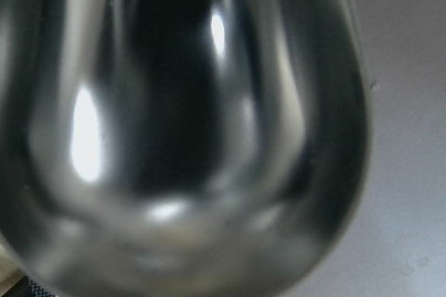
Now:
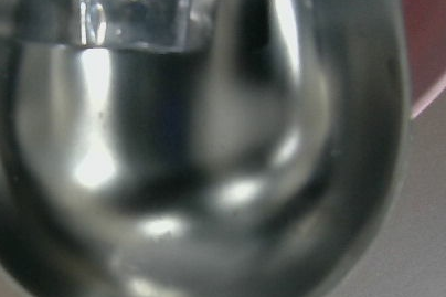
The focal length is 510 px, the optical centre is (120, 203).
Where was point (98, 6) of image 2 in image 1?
out of view
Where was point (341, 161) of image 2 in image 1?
moved
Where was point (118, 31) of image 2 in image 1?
out of view
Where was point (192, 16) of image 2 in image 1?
out of view
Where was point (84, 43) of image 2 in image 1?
out of view
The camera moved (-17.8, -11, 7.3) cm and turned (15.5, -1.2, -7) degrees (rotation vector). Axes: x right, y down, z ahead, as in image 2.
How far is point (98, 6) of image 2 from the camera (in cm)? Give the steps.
Same point in image 1: out of view, so can't triangulate
Estimated depth ≈ 11.3 cm
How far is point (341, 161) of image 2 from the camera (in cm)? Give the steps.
Same point in image 1: it moved, so can't triangulate
Estimated depth ≈ 10.8 cm
